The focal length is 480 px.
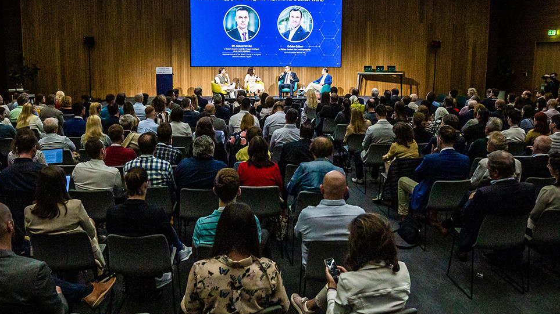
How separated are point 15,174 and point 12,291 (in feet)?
6.38

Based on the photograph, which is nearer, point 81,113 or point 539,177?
point 539,177

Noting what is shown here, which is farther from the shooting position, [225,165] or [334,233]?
[225,165]

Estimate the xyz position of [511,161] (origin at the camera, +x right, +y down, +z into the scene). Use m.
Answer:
(1.81, 0.03, 3.80)

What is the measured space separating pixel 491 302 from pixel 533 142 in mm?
2787

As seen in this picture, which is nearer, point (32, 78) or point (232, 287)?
point (232, 287)

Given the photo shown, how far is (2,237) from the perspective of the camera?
225 cm

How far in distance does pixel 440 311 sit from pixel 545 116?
3215 mm

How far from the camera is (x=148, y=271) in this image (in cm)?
325

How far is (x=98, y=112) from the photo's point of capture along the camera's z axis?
753cm

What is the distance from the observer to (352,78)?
1642cm

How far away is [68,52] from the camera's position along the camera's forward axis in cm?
1513

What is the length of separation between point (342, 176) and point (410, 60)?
14.5m

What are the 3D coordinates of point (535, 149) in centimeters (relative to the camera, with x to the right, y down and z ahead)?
(276, -9, 527)

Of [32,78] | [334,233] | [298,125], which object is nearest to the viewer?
[334,233]

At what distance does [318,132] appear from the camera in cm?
911

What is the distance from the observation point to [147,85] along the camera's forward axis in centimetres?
1557

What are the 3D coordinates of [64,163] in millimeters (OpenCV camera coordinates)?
(-2644, 78, 5779)

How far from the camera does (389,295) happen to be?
2.25 meters

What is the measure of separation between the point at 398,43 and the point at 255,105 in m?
8.52

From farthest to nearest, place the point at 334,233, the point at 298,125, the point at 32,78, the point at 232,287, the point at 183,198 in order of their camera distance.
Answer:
the point at 32,78, the point at 298,125, the point at 183,198, the point at 334,233, the point at 232,287

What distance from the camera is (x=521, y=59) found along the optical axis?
17189mm

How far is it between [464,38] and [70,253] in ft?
54.4
